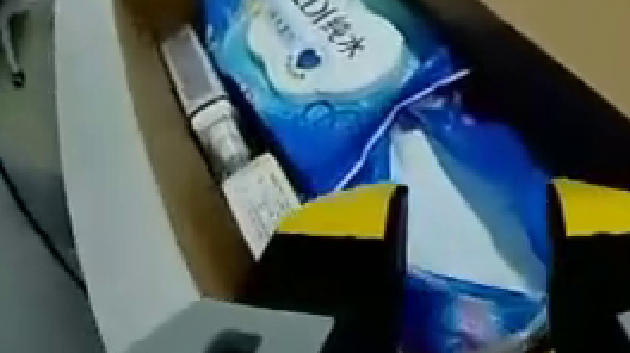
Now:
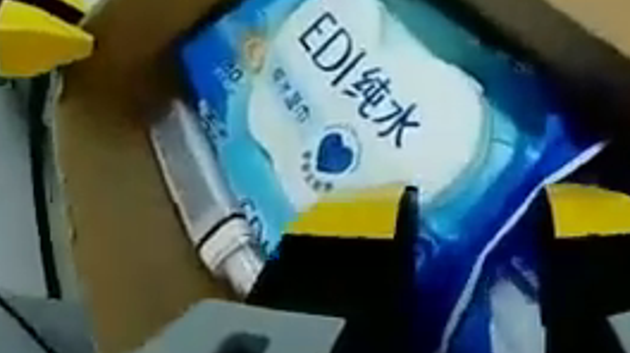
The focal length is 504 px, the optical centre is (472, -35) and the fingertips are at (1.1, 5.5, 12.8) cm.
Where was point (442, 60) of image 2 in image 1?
[383, 17]
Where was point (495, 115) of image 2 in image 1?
[409, 46]
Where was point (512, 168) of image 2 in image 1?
[415, 73]
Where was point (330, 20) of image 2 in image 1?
out of view
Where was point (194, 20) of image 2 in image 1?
out of view
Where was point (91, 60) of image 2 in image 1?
out of view
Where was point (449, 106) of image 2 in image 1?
[384, 40]
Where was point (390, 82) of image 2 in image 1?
[350, 24]
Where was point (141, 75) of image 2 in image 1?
[170, 0]
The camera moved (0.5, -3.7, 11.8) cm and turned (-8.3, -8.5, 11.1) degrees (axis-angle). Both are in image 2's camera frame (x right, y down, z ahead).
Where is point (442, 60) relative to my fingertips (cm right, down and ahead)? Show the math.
Same point in image 1: (383, 17)
Lens distortion: small
With the camera's turn undone = (383, 17) rotated by (8.3, 8.5, -11.1) degrees = (463, -47)
Disparity in y = -47 - 60 = -107 px
Pixels from centre = -47 - (-35) = -12 px
Depth = (focal length · move down - pixels from centre · move ahead) / disparity = (504 · (-3.7) - (-12) · 11.8) / (-107) = (-1864.8 - (-141.6)) / (-107) = -1723.2 / (-107) = 16.1 cm
Right of the camera = (x - centre x) · depth / focal length = (442 - 472) · 16.1 / 504 = -1.0 cm
Down from the camera = (y - centre y) · depth / focal length = (60 - (-35)) · 16.1 / 504 = 3.0 cm
Offset = (right, down, depth) - fingertips = (-1.0, 3.0, 16.1) - (1.1, 5.5, 12.8) = (-2.1, -2.5, 3.3) cm
Between the fingers? no
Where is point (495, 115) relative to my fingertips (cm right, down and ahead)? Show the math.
Same point in image 1: (409, 46)
Lens distortion: small
With the camera's turn undone = (409, 46) rotated by (8.3, 8.5, -11.1) degrees = (494, -24)
Disparity in y = -24 - 115 = -139 px
Pixels from centre = -24 - (-35) = 11 px
Depth = (focal length · move down - pixels from centre · move ahead) / disparity = (504 · (-3.7) - 11 · 11.8) / (-139) = (-1864.8 - 129.8) / (-139) = -1994.6 / (-139) = 14.3 cm
Right of the camera ≈ 0.7 cm
Down from the camera ≈ 4.4 cm
Offset = (right, down, depth) - fingertips = (0.7, 4.4, 14.3) - (1.1, 5.5, 12.8) = (-0.4, -1.1, 1.5) cm
Between the fingers? no
